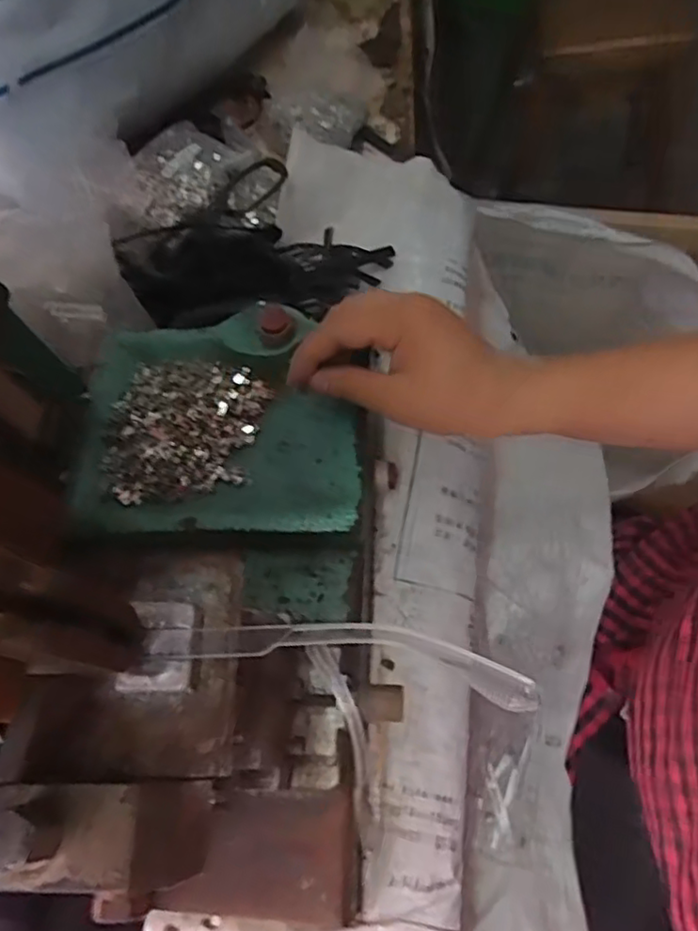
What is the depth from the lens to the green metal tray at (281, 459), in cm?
43.9
